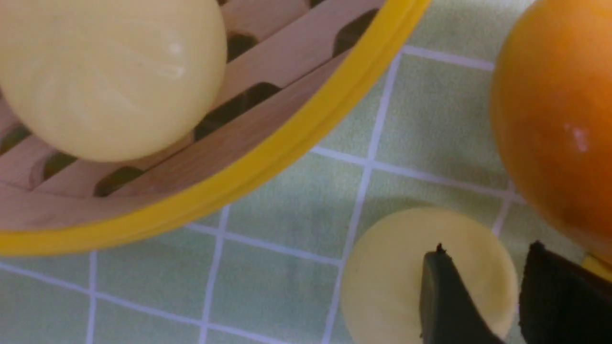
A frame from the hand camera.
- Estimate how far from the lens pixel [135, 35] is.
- The distance from the camera to pixel [135, 35] is 3.5 inches.
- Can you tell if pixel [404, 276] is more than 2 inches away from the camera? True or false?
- true
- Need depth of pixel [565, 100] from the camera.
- The scene depth at pixel [565, 100] is 3.9 inches.
